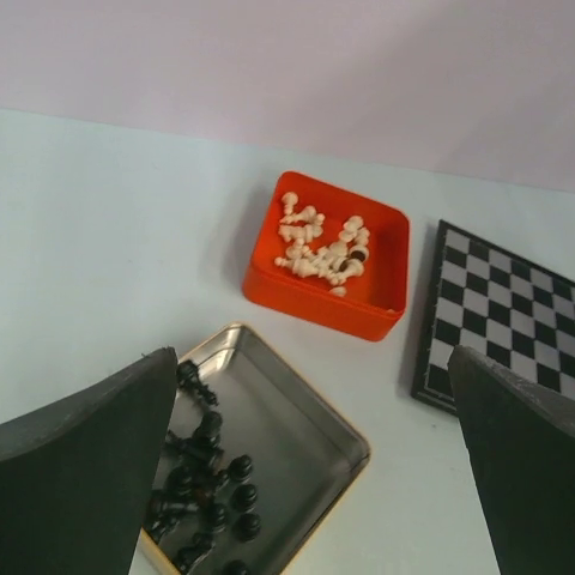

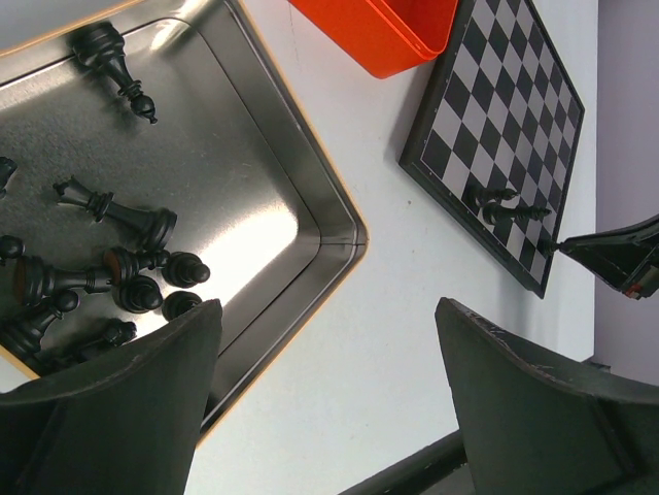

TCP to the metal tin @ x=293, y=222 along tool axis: 0.120 meters.
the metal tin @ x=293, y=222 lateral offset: Left: 0.026 meters.
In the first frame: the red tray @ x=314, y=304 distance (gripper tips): 0.366 meters.
